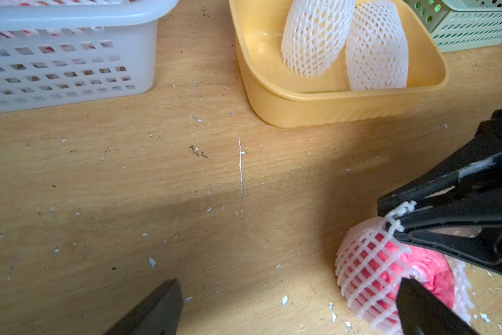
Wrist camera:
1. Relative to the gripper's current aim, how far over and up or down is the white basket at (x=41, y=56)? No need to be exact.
153 mm left, 79 mm up.
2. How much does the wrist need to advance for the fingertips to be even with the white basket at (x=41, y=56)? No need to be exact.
93 mm.
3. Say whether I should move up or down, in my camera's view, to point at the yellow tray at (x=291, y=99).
Up.
